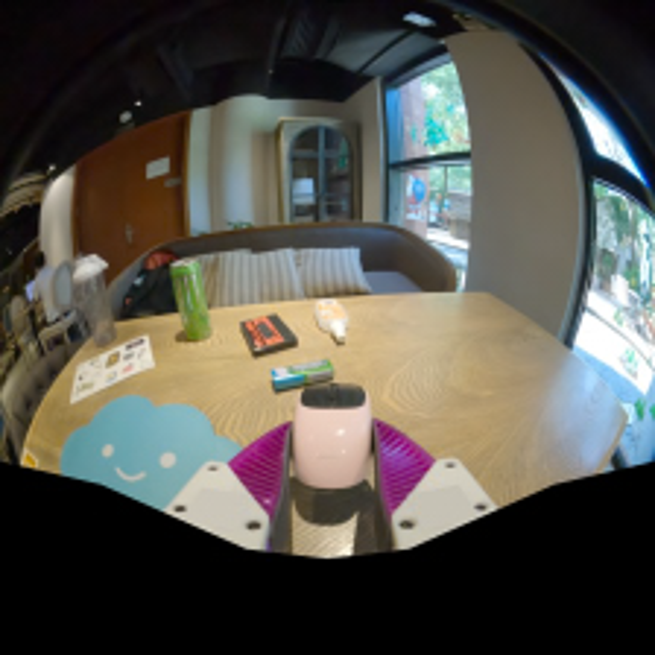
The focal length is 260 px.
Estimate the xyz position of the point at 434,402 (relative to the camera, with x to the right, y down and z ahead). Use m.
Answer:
(0.140, 0.099, 0.306)

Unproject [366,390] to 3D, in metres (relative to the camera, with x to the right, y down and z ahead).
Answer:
(0.052, 0.085, 0.335)

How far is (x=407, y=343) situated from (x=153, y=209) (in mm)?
3179

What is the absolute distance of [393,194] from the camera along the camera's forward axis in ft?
6.93

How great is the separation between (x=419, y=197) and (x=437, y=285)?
44.29 inches

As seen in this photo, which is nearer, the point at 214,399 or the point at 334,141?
the point at 214,399

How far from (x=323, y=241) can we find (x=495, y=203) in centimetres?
100.5

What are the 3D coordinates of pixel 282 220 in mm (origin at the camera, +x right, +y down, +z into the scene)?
(-476, -1104, 2481)

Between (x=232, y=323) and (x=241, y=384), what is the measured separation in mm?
212

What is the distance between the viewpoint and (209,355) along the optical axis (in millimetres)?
410

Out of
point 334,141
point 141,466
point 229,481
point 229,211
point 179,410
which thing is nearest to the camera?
point 229,481

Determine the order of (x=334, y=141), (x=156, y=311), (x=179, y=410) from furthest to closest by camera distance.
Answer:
(x=334, y=141), (x=156, y=311), (x=179, y=410)

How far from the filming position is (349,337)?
459mm

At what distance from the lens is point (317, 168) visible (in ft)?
7.33

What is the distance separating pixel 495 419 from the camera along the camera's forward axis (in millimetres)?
261

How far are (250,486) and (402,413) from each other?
0.805ft

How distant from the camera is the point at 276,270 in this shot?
4.107ft

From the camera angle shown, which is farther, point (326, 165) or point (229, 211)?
point (229, 211)

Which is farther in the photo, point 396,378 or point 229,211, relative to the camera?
point 229,211

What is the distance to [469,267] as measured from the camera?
123.6cm

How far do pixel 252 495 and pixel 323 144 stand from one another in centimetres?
279.2

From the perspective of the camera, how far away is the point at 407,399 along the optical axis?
0.32 metres

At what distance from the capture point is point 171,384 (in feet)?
1.10
